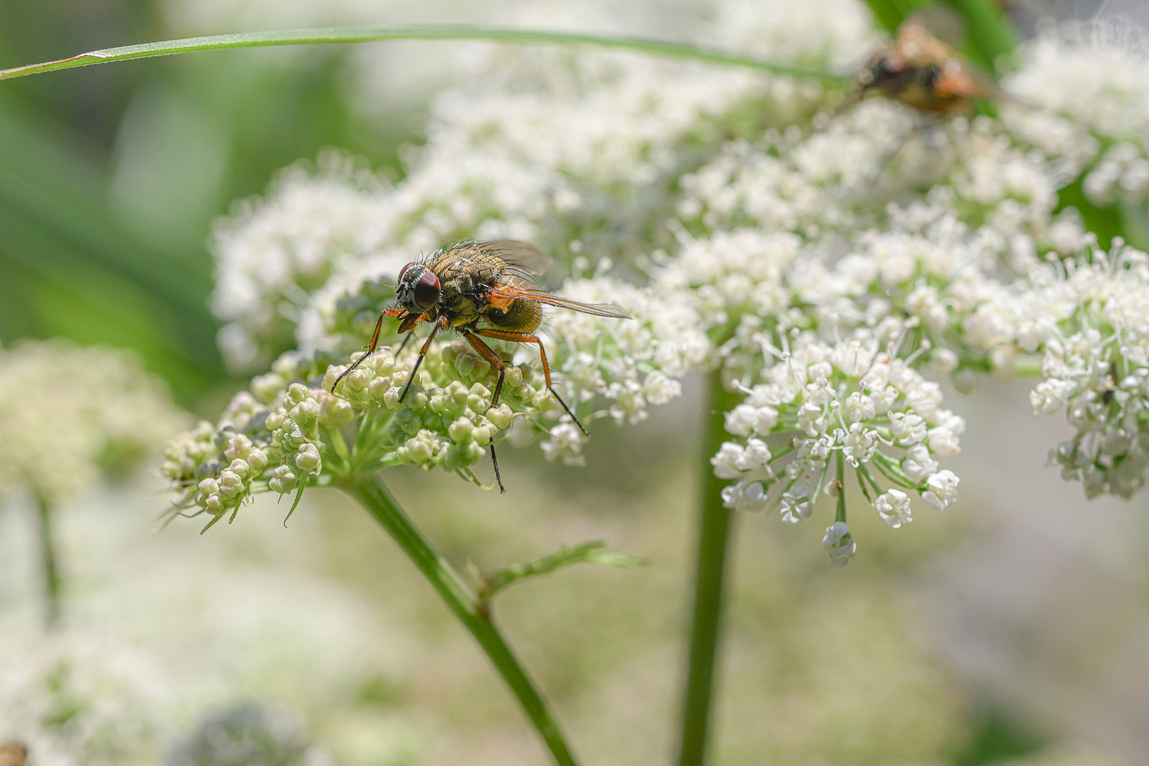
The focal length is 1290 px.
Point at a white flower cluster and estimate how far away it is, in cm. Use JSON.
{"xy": [837, 435], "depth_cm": 6.8}
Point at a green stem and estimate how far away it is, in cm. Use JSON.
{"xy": [48, 565], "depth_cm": 9.7}
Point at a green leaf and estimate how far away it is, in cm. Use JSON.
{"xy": [553, 565], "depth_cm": 7.0}
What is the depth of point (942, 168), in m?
0.092
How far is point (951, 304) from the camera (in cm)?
7.8
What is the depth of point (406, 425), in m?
0.066
